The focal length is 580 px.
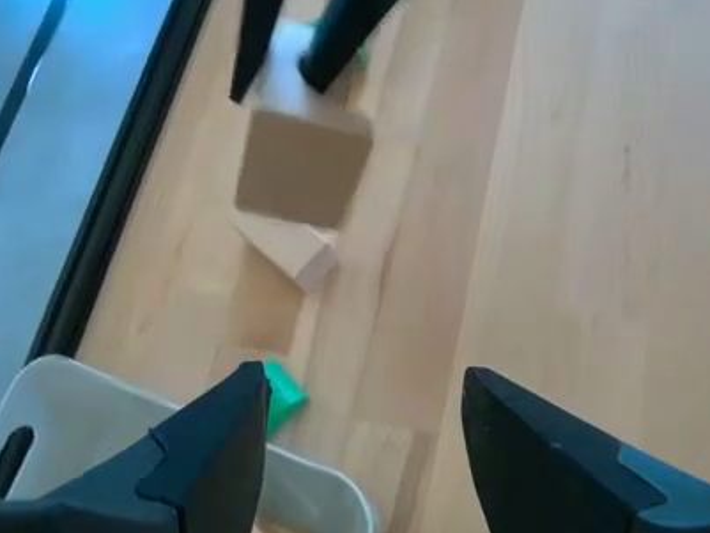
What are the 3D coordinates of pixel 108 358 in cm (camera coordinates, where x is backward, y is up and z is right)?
(-36.3, -6.1, -16.2)

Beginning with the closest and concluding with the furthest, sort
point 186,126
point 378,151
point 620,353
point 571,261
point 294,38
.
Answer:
point 294,38 < point 620,353 < point 571,261 < point 378,151 < point 186,126

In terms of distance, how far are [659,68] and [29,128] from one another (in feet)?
5.959

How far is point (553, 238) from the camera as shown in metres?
0.334

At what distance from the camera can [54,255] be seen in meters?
1.479

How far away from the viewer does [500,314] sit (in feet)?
1.059

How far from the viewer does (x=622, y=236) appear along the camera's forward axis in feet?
1.069

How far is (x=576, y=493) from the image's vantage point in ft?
0.223

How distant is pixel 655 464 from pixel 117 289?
371 millimetres

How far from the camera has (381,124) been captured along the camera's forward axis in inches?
15.33

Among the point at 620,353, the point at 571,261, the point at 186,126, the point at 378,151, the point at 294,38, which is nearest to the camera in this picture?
the point at 294,38

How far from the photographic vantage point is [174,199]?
40.3 cm

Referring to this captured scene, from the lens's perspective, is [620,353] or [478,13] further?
[478,13]

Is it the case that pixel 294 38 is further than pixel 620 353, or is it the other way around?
pixel 620 353

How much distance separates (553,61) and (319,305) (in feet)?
0.710

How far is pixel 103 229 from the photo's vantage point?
390 mm

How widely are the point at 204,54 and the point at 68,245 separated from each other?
121.7cm

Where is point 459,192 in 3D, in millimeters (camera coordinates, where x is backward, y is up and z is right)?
(-358, 45, 63)

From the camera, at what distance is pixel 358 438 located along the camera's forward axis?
0.311 metres

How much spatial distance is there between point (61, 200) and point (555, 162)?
1.533m

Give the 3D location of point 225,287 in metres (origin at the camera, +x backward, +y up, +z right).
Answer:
(-0.365, -0.014, -0.084)

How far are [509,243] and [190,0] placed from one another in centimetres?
32.4

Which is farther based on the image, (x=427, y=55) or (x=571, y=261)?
(x=427, y=55)
